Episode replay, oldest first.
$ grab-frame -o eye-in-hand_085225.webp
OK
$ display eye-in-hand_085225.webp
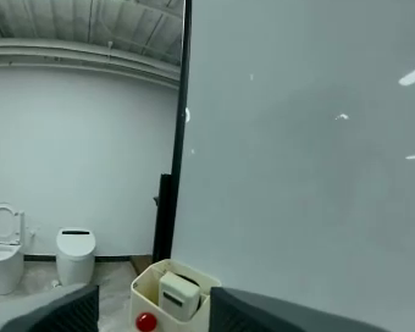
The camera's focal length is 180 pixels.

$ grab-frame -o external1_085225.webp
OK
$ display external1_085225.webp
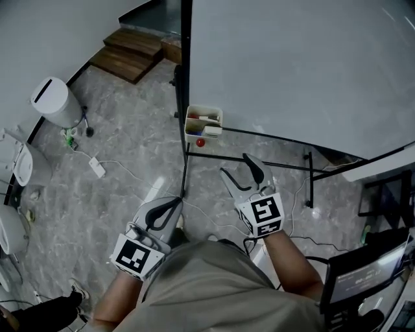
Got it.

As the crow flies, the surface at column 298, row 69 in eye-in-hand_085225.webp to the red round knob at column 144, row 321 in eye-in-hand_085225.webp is 1.4 feet.
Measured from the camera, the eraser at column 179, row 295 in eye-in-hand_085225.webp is 0.6 feet away.
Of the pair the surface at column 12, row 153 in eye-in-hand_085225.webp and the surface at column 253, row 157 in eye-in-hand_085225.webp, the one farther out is the surface at column 12, row 153 in eye-in-hand_085225.webp.
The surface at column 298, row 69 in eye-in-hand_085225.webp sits 0.9 feet from the camera.
